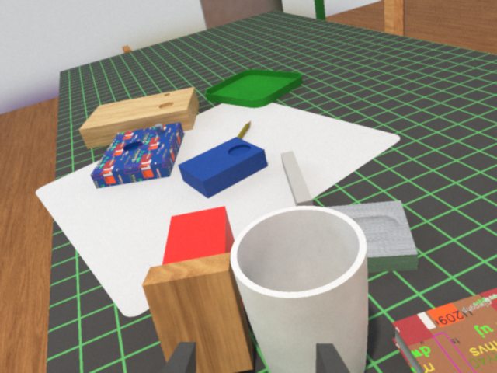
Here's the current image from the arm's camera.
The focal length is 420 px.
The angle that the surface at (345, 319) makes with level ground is 89°.
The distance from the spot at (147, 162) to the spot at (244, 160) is 152mm.
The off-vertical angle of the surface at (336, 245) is 1°.
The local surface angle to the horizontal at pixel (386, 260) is 90°.
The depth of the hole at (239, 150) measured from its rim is 5mm.
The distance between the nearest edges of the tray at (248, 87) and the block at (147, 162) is 130mm.
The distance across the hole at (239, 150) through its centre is 33mm.
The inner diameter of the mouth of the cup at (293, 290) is 76mm.
